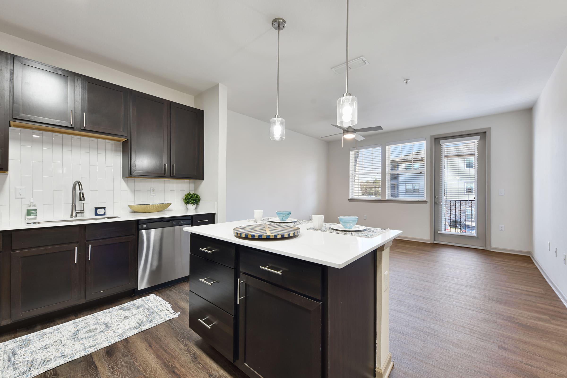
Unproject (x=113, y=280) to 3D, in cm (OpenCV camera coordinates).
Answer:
(-179, 96, 250)

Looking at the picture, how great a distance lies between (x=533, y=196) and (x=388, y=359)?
4419 millimetres

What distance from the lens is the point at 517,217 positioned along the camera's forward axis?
4.36 meters

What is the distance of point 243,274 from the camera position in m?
1.40

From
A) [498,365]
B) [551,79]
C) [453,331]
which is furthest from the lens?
[551,79]

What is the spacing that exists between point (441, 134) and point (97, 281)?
635 centimetres

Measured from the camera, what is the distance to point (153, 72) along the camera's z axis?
299cm

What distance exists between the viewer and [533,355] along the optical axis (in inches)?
67.2

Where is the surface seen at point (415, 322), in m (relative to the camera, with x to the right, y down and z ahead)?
(1.20, 1.21, 2.15)

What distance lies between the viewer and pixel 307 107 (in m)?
4.20

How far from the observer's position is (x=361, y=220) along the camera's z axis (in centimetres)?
638

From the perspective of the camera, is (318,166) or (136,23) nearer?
(136,23)

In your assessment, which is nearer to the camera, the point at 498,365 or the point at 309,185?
the point at 498,365

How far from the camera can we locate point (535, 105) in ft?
12.8

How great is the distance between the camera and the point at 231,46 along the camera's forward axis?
8.07 feet

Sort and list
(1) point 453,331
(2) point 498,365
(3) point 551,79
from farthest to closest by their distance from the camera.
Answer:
(3) point 551,79
(1) point 453,331
(2) point 498,365

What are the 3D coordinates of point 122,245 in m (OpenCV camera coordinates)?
(-1.74, 0.61, 2.56)

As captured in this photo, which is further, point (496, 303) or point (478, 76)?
point (478, 76)

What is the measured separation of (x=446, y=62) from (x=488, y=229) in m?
3.64

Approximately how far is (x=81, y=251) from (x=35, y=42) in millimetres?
2165

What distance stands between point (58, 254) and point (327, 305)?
254 centimetres

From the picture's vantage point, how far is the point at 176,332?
199 centimetres

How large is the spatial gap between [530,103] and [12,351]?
275 inches
